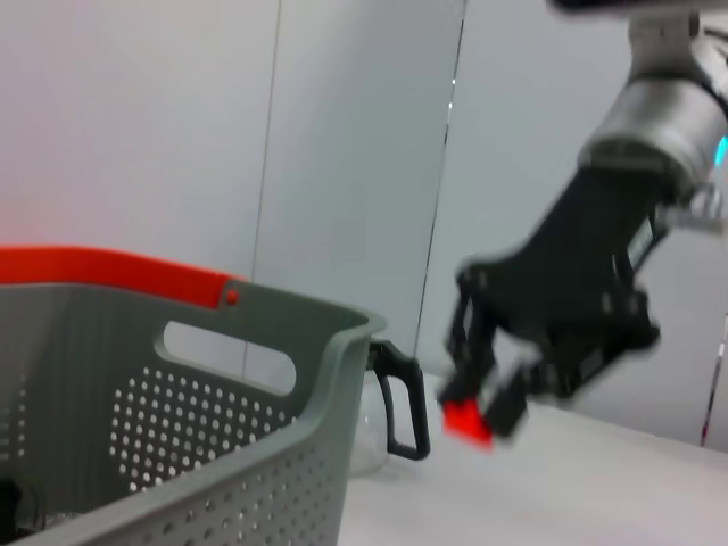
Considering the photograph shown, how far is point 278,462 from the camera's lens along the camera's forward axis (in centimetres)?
28.7

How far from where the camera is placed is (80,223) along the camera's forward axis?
49.5 centimetres

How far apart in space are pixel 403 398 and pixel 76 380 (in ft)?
1.42

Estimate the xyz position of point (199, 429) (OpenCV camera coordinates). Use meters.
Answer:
(-0.100, 0.097, 0.443)

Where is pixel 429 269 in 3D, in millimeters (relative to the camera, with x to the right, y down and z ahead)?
(106, -13, 1011)

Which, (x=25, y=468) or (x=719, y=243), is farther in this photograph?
(x=719, y=243)

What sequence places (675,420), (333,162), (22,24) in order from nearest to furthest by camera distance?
(22,24), (333,162), (675,420)

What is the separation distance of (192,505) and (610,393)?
0.79 metres

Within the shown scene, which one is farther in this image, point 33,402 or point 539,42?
point 539,42

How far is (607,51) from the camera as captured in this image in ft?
2.89

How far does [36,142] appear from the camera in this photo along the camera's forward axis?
1.496ft

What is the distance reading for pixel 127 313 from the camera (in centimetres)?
46.5

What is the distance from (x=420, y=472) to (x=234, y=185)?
0.32 meters

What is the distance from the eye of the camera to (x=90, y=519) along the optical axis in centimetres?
20.4

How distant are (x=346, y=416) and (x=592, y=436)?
0.57m

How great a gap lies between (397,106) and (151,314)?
498 millimetres

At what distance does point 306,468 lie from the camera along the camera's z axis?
31.2cm

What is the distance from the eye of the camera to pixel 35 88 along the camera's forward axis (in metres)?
0.45

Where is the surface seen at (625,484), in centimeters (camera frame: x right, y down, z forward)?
(26.6, 20.5, 69.4)

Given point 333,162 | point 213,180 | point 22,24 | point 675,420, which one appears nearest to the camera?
point 22,24

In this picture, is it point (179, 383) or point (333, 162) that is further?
point (333, 162)

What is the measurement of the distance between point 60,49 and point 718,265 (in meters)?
0.76

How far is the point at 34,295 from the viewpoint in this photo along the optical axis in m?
0.45
